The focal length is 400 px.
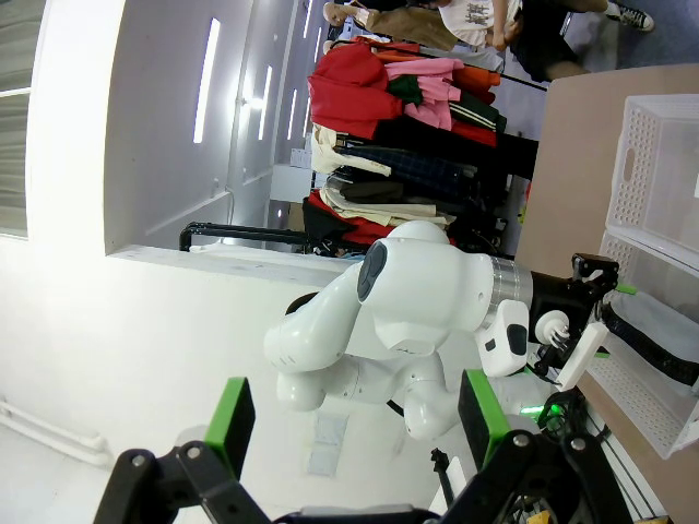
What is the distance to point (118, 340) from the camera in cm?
192.6

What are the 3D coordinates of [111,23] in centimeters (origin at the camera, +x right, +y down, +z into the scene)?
(-122.6, -125.9, 148.1)

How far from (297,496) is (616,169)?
2571 millimetres

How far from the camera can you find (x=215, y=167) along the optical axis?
11.264 ft

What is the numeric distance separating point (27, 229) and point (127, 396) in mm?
1156

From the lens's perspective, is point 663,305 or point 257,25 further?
point 257,25

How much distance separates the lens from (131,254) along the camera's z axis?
1.92 m

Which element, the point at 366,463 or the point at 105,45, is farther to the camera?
the point at 366,463

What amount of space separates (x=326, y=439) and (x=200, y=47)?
2.90 m

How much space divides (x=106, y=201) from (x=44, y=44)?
1.04 m

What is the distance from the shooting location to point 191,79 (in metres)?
2.54

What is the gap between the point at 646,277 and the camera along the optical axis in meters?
0.49

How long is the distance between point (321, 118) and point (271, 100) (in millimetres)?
3472

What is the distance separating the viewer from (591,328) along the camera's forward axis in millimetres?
317

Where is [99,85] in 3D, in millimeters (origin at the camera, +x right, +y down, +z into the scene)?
(-1275, -931, 1573)

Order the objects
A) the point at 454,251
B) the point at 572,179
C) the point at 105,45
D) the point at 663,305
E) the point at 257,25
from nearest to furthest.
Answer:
the point at 454,251 → the point at 663,305 → the point at 572,179 → the point at 105,45 → the point at 257,25

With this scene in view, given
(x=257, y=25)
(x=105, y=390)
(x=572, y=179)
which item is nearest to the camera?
(x=572, y=179)

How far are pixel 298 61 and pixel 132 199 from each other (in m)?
4.52

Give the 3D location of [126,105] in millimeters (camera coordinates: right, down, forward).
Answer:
(-1226, -892, 1789)

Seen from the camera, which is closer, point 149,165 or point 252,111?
point 149,165

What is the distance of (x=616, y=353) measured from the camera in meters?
0.54

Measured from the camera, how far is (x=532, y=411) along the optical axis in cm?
89.1

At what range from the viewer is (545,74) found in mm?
1521
